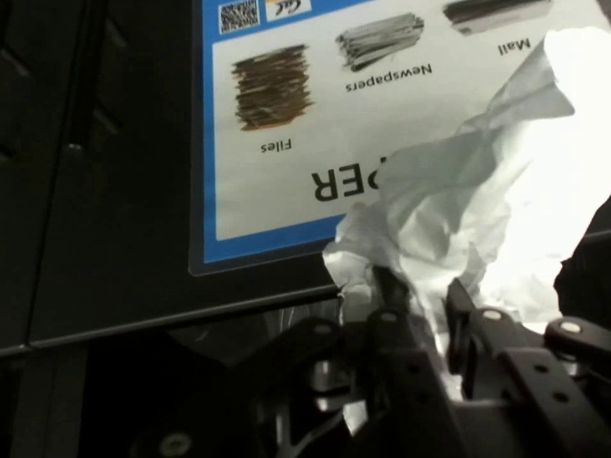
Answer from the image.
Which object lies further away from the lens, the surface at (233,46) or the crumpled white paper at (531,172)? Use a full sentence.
Between the crumpled white paper at (531,172) and the surface at (233,46), the one that lies farther from the camera is the surface at (233,46).
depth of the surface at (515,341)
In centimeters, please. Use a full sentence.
Looking through the camera, the surface at (515,341) is about 11cm away.
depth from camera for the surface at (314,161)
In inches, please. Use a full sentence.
The estimated depth of the surface at (314,161) from the camera is 10in.
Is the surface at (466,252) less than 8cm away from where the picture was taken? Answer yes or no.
No
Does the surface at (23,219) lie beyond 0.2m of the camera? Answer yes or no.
Yes
